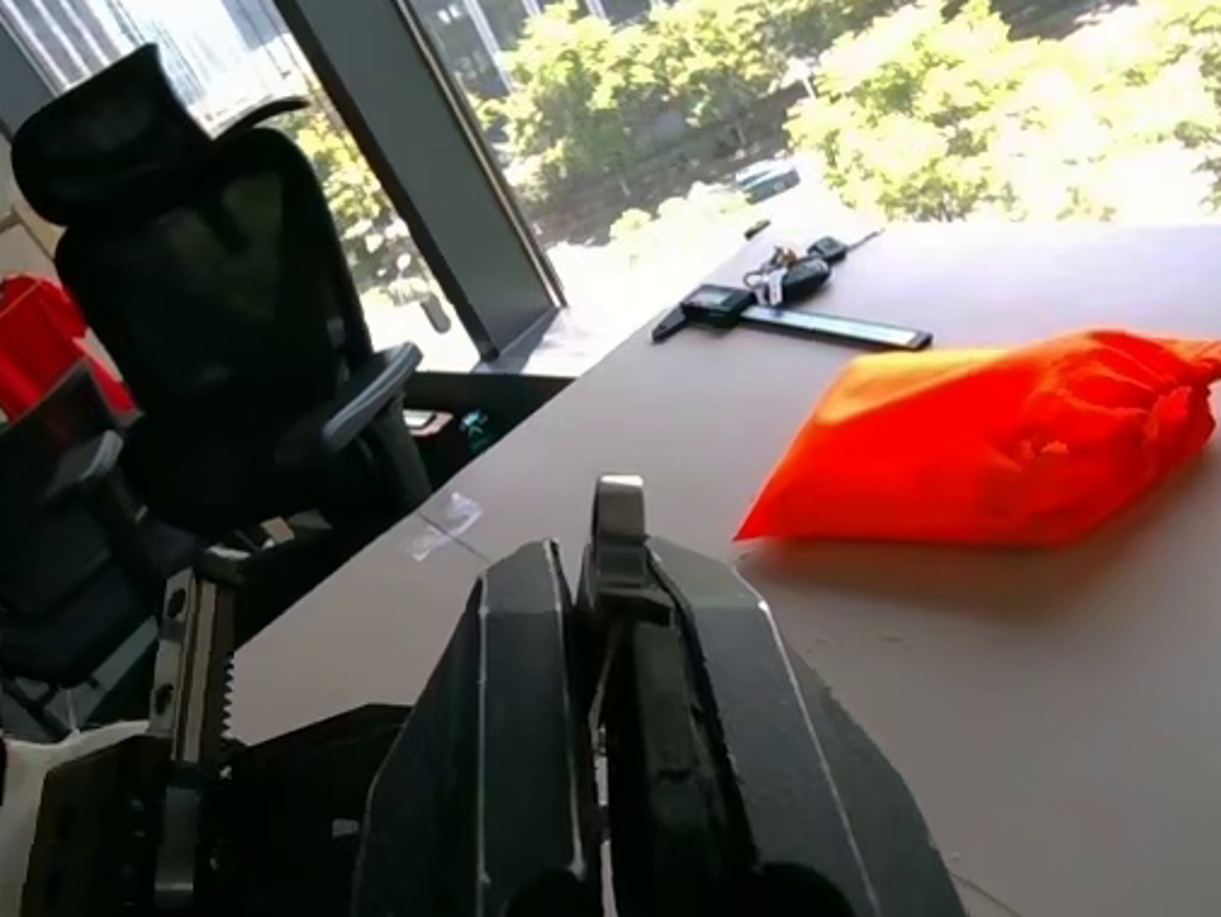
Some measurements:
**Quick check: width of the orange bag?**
About 85 mm.

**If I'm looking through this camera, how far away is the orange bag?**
Looks like 407 mm.

